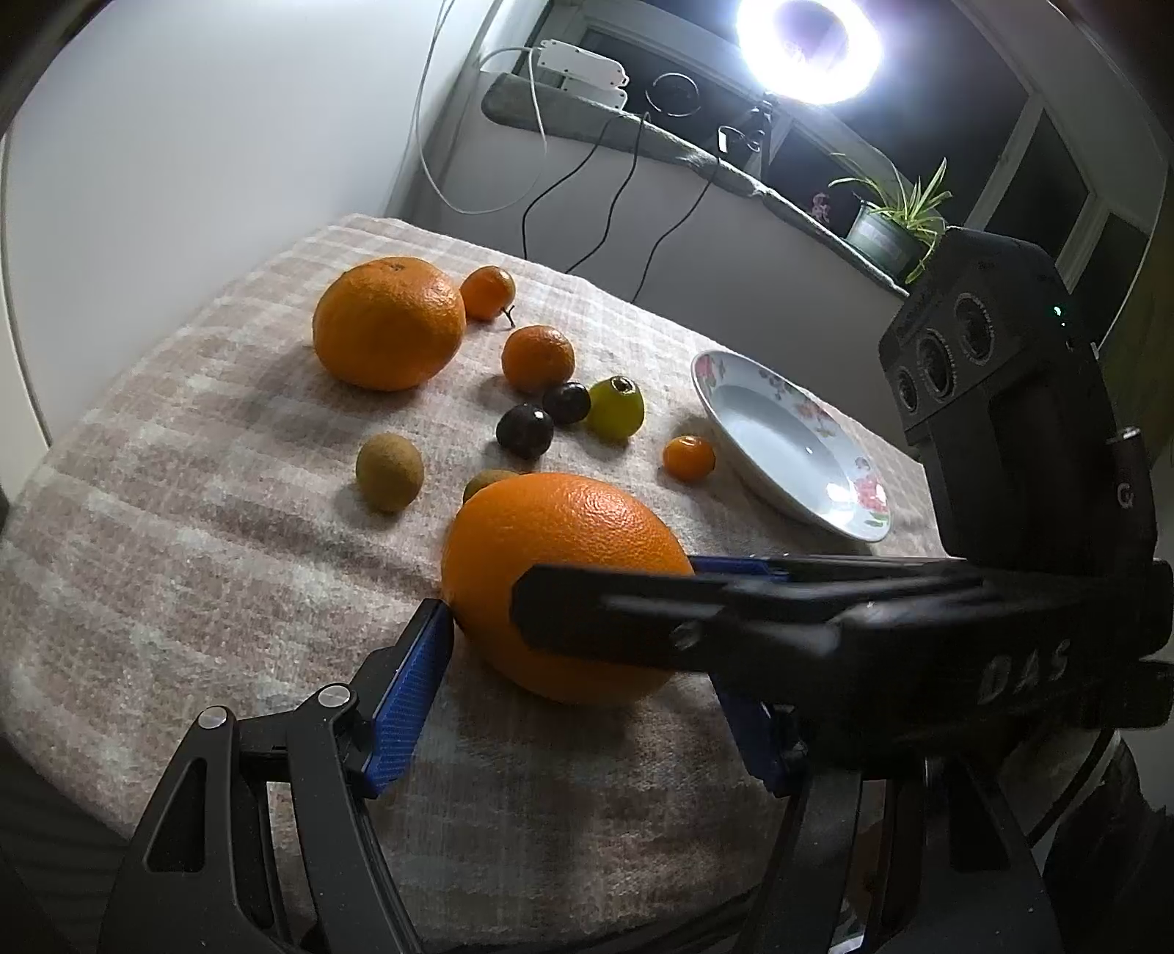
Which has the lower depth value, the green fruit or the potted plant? The green fruit
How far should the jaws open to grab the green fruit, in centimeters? Approximately 2.9 cm
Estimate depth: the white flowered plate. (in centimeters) Approximately 32.3 cm
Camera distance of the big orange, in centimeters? Approximately 10.6 cm
